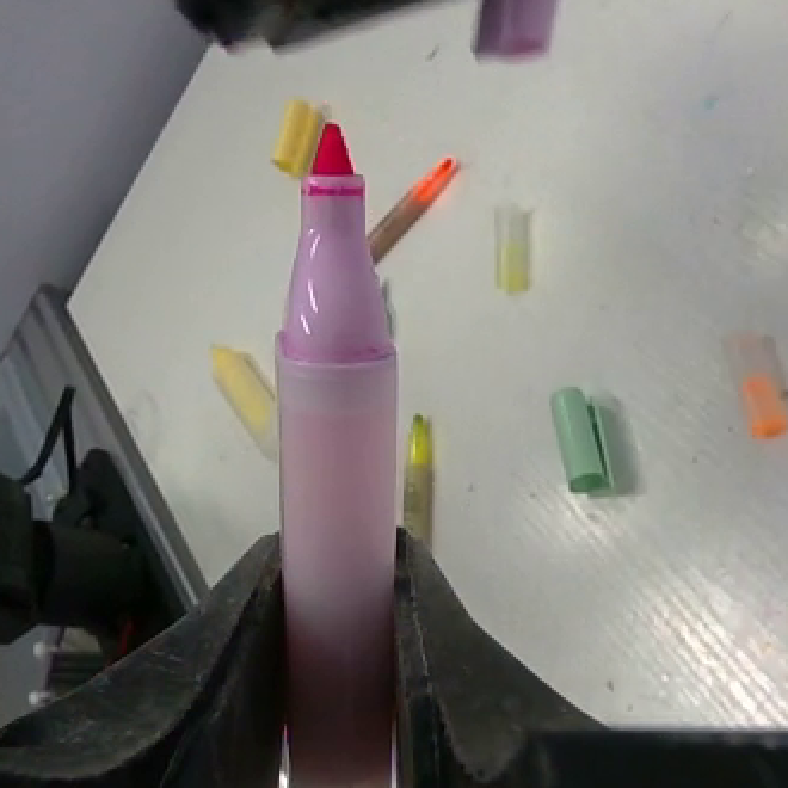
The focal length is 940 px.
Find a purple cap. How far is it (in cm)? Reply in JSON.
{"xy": [516, 13], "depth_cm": 26.3}
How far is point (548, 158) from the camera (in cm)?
43.3
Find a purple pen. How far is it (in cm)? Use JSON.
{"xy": [337, 361], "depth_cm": 10.7}
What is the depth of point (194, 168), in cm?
64.8
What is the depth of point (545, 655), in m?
0.383
